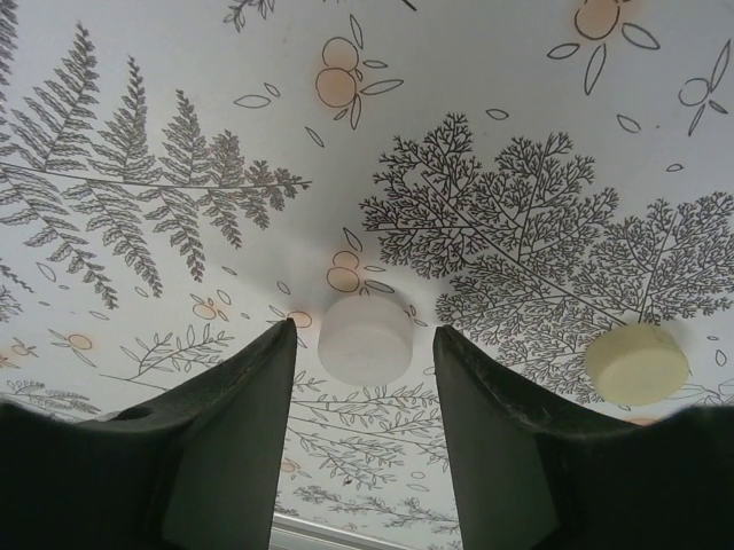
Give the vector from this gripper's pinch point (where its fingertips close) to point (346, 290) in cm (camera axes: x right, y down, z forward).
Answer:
(-0.6, -1.3, 0.1)

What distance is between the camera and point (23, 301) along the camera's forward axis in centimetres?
16.2

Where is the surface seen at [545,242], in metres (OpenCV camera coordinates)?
(0.053, -0.009, 0.134)

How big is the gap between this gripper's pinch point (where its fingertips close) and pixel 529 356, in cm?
6.2

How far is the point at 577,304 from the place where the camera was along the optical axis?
0.483 ft

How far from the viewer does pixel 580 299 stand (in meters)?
0.146

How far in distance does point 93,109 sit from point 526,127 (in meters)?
0.114

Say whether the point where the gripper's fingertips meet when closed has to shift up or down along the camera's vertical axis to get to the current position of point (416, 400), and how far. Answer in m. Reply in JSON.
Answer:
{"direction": "down", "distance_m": 0.032}

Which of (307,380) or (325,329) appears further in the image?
(307,380)

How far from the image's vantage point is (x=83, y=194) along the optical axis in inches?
5.31

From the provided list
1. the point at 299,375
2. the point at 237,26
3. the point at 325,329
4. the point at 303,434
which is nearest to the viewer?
the point at 237,26

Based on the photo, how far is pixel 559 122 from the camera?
0.373 ft

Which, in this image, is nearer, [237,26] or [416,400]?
[237,26]

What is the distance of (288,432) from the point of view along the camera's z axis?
19.9 centimetres

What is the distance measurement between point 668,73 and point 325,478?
0.207 metres

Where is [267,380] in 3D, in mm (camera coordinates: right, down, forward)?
(-24, 25, 106)

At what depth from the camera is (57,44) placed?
0.362 ft

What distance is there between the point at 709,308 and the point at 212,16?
0.169m

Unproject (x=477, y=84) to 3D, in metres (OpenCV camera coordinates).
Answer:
(0.027, -0.046, 0.110)

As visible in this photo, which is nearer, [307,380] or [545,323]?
[545,323]

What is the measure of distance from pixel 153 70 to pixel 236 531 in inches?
4.24

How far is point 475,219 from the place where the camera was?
0.132 m

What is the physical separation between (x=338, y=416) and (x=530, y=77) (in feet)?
0.474

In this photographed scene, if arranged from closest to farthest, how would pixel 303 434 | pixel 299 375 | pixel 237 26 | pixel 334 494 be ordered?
1. pixel 237 26
2. pixel 299 375
3. pixel 303 434
4. pixel 334 494

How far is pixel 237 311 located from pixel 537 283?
0.101 metres

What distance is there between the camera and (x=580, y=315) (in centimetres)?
15.0

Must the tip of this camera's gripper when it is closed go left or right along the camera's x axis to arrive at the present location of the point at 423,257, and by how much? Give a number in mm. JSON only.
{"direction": "right", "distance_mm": 19}
